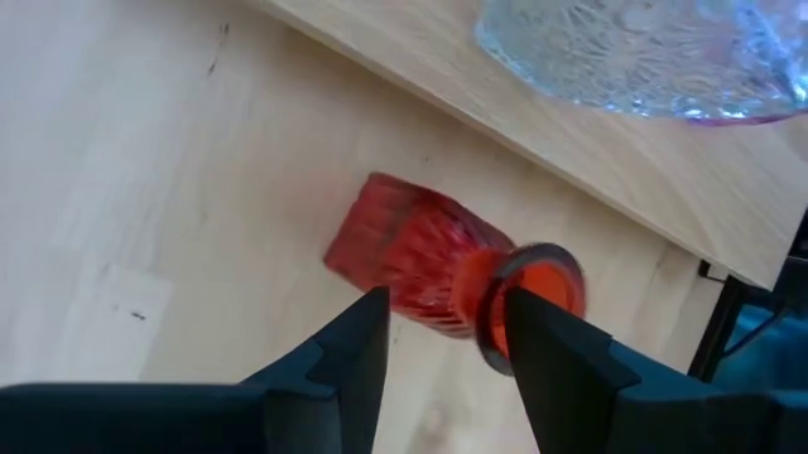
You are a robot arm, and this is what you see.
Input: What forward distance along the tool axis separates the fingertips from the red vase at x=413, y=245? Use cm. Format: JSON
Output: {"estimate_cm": 2.7}
